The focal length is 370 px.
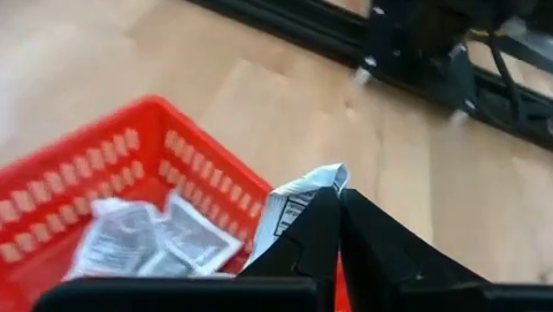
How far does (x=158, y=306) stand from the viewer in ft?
0.121

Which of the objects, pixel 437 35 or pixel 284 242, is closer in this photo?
pixel 284 242

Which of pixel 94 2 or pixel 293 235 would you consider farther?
pixel 94 2

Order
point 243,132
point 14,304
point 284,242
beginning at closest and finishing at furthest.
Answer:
point 284,242, point 14,304, point 243,132

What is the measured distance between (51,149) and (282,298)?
0.178 metres

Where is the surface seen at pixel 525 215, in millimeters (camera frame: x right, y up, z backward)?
(222, -53, -317)

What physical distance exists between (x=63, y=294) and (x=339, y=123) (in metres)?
0.302

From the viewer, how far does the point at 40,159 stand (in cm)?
17.6

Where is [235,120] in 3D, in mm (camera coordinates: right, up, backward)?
(-32, 29, -298)

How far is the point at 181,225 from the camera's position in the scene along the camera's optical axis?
21.2cm

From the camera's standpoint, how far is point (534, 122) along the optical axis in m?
0.376

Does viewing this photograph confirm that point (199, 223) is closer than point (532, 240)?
Yes

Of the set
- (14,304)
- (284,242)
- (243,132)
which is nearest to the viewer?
(284,242)

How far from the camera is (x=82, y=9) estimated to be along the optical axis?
1.091 feet

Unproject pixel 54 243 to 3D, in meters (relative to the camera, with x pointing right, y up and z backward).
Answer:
(-0.113, -0.045, -0.199)

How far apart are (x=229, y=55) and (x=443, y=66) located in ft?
0.712

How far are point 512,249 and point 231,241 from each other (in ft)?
0.754

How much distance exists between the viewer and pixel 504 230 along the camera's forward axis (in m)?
0.300

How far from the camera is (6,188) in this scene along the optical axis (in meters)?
0.168

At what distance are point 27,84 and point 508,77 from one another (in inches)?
17.78

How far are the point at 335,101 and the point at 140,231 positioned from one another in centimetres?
21.0

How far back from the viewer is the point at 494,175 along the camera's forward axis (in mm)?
339

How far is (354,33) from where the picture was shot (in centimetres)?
39.4
